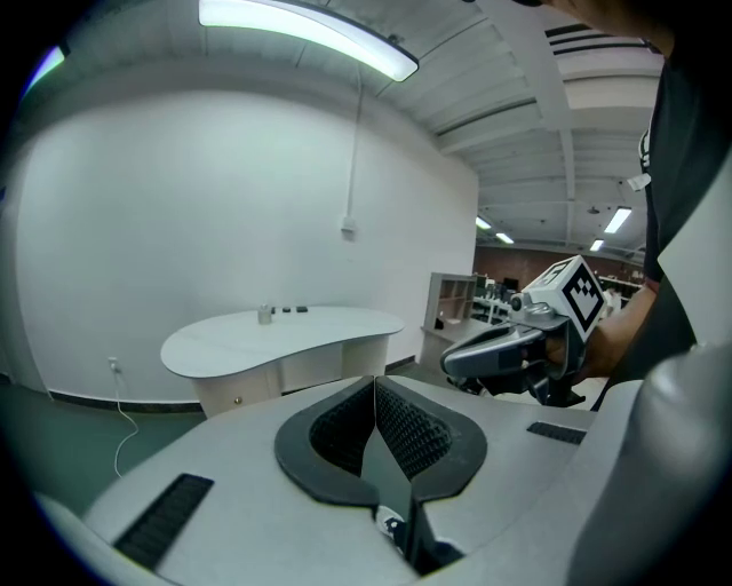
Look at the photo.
The camera sees the container located at (264, 314) at a depth of 30.4 inches.
As far as I can tell, point (312, 366) is 48.8 inches from the camera.
The camera is separated from point (252, 282) by 36.9 inches.
In camera coordinates, point (439, 179) has a depth of 62.4 inches.
